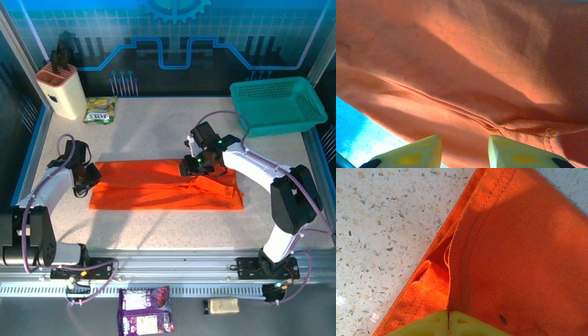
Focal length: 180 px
Q: 30 mm forward along the gripper axis — would that still leave it short of the t-shirt at [521, 259]?
A: Yes.
Q: Could you work out how far sideways the hand has to go to line up with the t-shirt at [521, 259]? (in millimeters)
A: 58 mm to the right.
